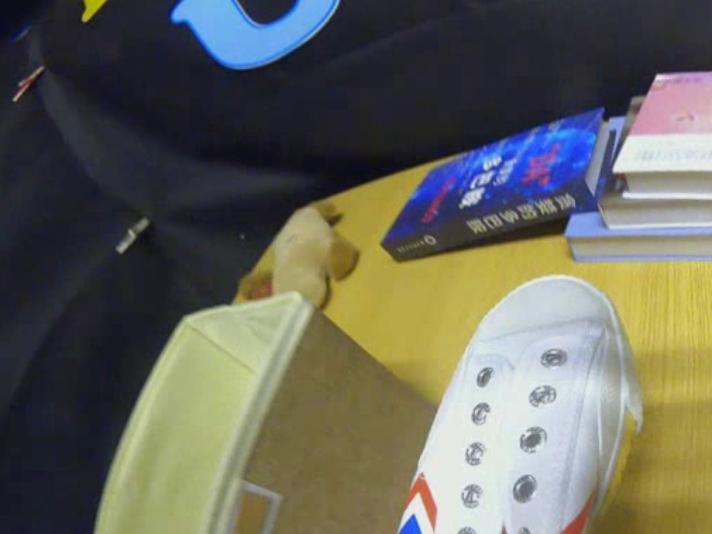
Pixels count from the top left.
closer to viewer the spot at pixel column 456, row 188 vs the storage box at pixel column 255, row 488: The storage box at pixel column 255, row 488.
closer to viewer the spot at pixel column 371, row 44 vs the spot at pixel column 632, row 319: The spot at pixel column 632, row 319.
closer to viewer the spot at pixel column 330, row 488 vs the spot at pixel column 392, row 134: The spot at pixel column 330, row 488.
